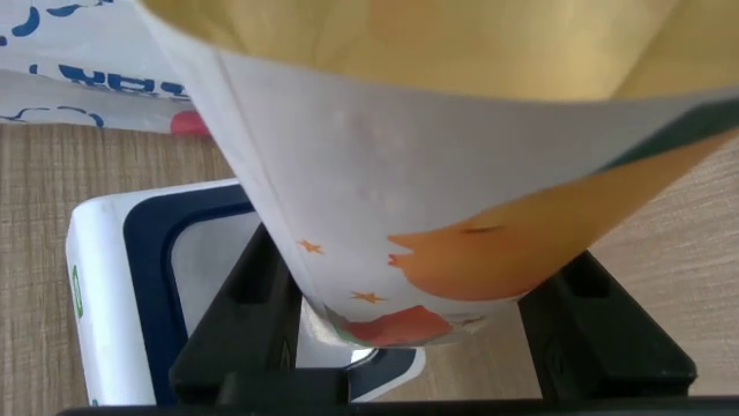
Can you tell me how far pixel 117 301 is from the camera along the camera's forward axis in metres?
0.101

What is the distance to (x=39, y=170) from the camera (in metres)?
0.149

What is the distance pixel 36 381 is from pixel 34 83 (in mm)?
113

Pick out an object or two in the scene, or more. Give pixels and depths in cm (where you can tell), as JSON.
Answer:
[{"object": "cup", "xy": [439, 208]}, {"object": "scanner", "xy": [127, 288], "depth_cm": 10.3}]

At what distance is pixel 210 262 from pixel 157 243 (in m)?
0.016

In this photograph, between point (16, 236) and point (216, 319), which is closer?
point (216, 319)

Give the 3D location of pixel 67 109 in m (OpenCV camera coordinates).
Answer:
(-0.127, -0.042, 0.157)

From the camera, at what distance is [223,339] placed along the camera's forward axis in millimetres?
73

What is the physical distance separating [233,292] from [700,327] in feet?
1.137

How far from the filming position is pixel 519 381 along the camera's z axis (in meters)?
0.246

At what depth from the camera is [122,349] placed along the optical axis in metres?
0.098

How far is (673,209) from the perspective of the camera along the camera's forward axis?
0.290 metres

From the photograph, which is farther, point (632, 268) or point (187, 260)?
point (632, 268)

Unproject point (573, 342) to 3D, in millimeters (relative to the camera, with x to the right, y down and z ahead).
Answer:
(42, 27, 76)

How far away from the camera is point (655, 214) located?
297mm

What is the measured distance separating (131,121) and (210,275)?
0.101 meters

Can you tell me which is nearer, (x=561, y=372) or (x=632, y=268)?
(x=561, y=372)

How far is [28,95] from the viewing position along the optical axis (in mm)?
149
